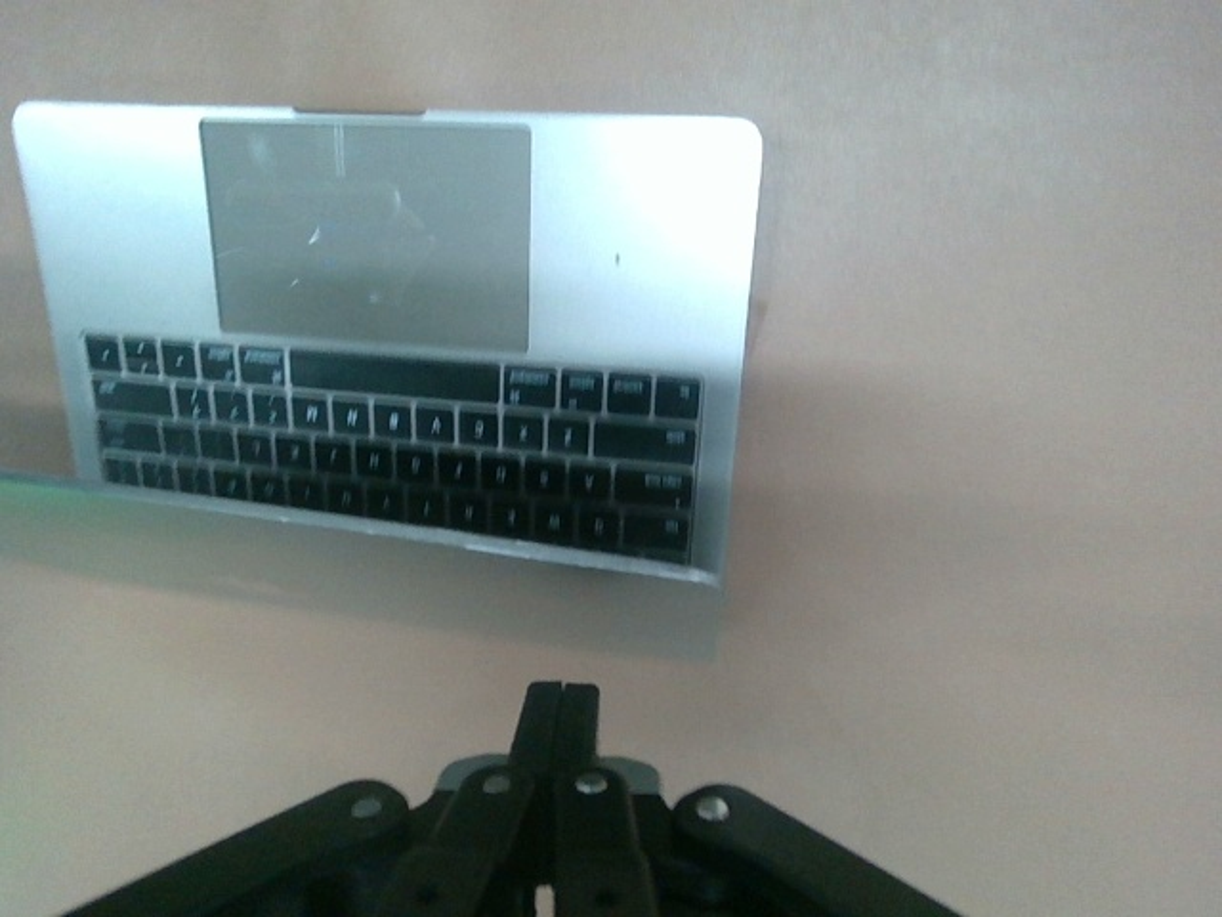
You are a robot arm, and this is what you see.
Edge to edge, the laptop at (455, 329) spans 16.8 cm.
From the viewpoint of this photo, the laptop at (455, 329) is 29.2 cm away.
